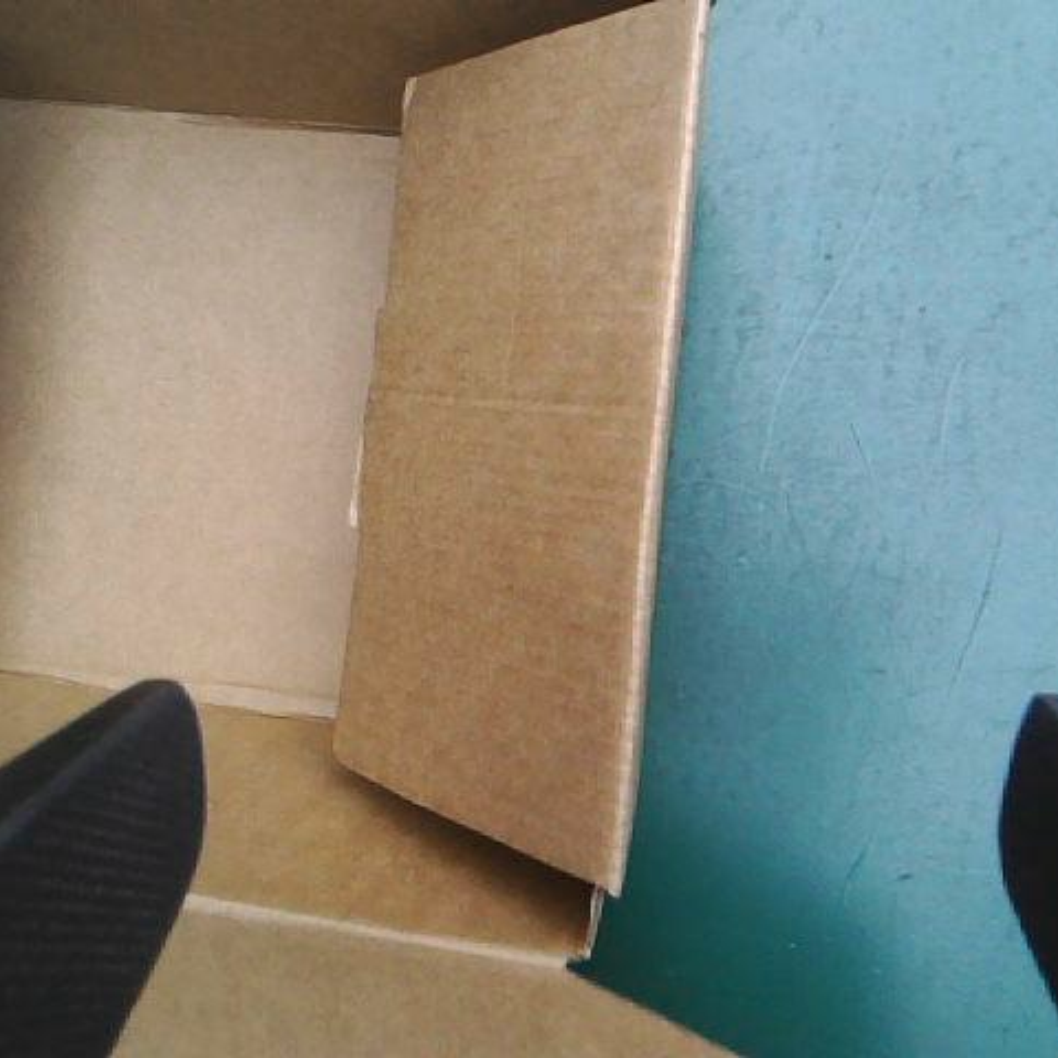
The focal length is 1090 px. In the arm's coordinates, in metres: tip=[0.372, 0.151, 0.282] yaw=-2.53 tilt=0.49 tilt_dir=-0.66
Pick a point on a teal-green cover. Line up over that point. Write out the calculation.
Teal-green cover: at (986, 450)
Spot straight below the gripper: (699, 661)
Offset right in the image ≈ 0.080 m
Offset up in the image ≈ 0.062 m
Image right, in the arm's axes = (cos(yaw), sin(yaw)) = (cos(-2.53), sin(-2.53)) = (-0.819, -0.574)
Image up, in the arm's axes = (-sin(yaw), cos(yaw)) = (0.574, -0.819)
Move = offset right * image right + offset up * image up = 0.080 * (-0.819, -0.574) + 0.062 * (0.574, -0.819) = (-0.030, -0.097) m
Target = tip + move = (0.372, 0.151) + (-0.030, -0.097) = (0.342, 0.054) m
Length of the move = sqrt((-0.030)^2 + (-0.097)^2) = 0.102 m
Lined up to begin with (within 0.02 m)? 0.102 >= 0.02, so no
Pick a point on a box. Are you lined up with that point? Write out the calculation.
Box: at (179, 219)
Spot straight below the gripper: (699, 661)
Offset right in the image ≈ -0.163 m
Offset up in the image ≈ 0.133 m
Image right, in the arm's axes = (cos(yaw), sin(yaw)) = (cos(-2.53), sin(-2.53)) = (-0.819, -0.574)
Image up, in the arm's axes = (-sin(yaw), cos(yaw)) = (0.574, -0.819)
Move = offset right * image right + offset up * image up = -0.163 * (-0.819, -0.574) + 0.133 * (0.574, -0.819) = (0.210, -0.015) m
Target = tip + move = (0.372, 0.151) + (0.210, -0.015) = (0.582, 0.136) m
Length of the move = sqrt(0.210^2 + (-0.015)^2) = 0.211 m
Lined up (within 0.02 m)? 0.211 >= 0.02, so no
